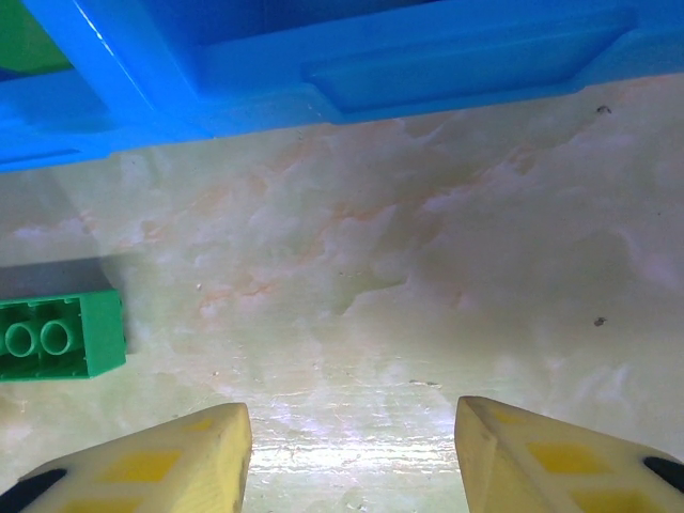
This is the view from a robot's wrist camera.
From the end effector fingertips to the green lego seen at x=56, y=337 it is 0.13 m.
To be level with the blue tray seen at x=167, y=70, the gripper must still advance 0.04 m.
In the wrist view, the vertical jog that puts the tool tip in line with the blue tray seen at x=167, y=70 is 0.07 m up.
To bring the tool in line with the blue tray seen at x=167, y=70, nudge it left.
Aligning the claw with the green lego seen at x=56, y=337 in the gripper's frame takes 0.11 m left and 0.02 m down.
